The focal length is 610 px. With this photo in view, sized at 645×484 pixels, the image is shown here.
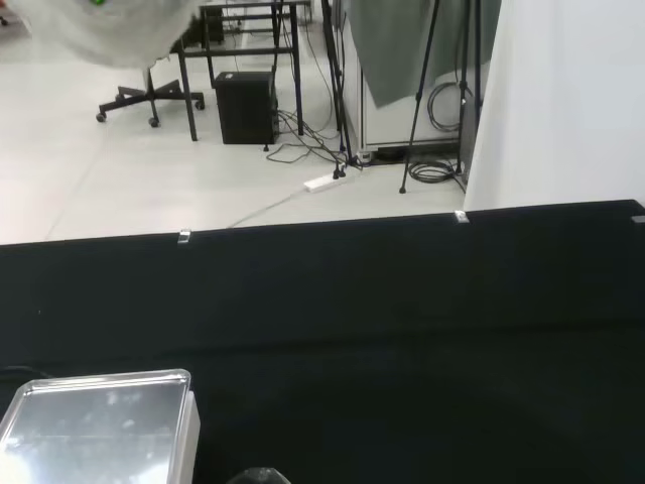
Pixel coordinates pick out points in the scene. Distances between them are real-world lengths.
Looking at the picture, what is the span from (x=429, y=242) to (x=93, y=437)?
61.8cm

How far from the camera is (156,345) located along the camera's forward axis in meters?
0.827

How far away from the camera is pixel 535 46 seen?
1458mm

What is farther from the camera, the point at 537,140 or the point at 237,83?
the point at 237,83

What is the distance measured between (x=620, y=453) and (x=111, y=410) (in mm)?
531

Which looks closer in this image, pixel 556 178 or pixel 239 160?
pixel 556 178

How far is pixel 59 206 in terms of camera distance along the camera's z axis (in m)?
2.668

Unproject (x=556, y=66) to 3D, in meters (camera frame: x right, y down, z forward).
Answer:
(0.515, -0.394, 1.383)

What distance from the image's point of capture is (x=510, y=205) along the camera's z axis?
1.727 m

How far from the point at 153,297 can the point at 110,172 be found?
2.213 meters

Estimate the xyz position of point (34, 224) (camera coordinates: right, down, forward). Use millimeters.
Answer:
(-1188, -76, 2541)

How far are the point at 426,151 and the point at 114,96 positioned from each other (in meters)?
2.203

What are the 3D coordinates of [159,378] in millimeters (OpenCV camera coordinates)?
(-179, 147, 668)

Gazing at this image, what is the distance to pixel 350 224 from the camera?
109.6 centimetres

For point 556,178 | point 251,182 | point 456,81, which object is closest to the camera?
point 556,178

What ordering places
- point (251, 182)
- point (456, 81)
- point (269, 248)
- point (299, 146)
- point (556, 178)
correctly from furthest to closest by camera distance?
point (299, 146) → point (251, 182) → point (456, 81) → point (556, 178) → point (269, 248)

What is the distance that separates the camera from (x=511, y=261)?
3.203 ft

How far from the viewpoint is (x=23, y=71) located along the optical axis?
4532 millimetres

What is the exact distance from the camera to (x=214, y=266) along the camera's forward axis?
989mm

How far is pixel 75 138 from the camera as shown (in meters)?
3.355

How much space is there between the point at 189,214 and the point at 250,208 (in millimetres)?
252

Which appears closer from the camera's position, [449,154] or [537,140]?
[537,140]

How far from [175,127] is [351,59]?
122.8cm
